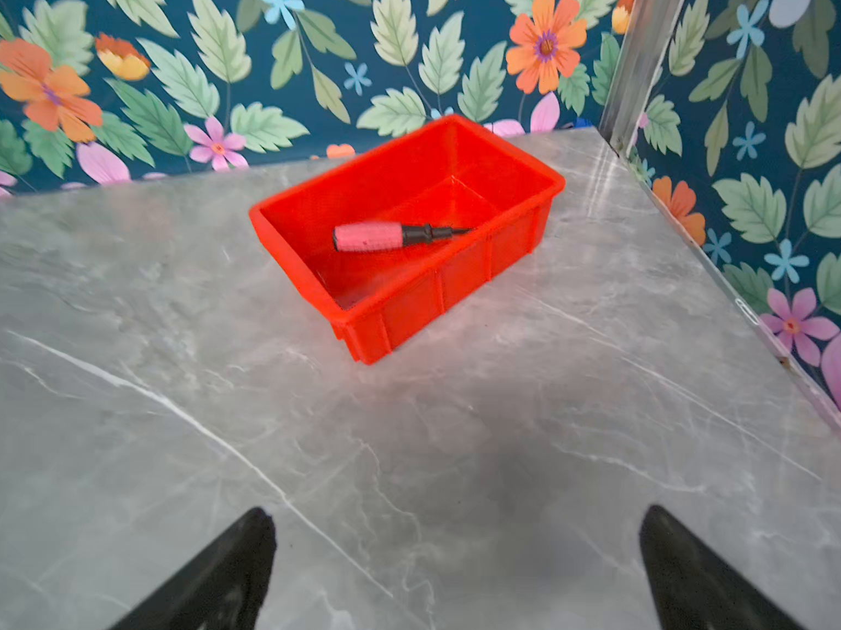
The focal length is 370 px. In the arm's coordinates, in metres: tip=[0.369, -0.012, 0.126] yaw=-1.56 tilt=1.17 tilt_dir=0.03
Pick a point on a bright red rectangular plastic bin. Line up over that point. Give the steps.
Bright red rectangular plastic bin: at (444, 177)
Going straight down, the gripper lands at: (457, 582)
Gap right in the image: about -0.005 m
Gap up in the image: about 0.306 m
Image right, in the arm's axes = (cos(yaw), sin(yaw)) = (cos(-1.56), sin(-1.56)) = (0.011, -1.000)
Image up, in the arm's axes = (-sin(yaw), cos(yaw)) = (1.000, 0.011)
Move = gap right * image right + gap up * image up = -0.005 * (0.011, -1.000) + 0.306 * (1.000, 0.011) = (0.306, 0.008) m
New position = tip + move = (0.369, -0.012) + (0.306, 0.008) = (0.675, -0.004) m
Length of the move = sqrt(0.306^2 + 0.008^2) = 0.306 m
Lined up before moving (within 0.02 m)? 0.306 >= 0.02, so no
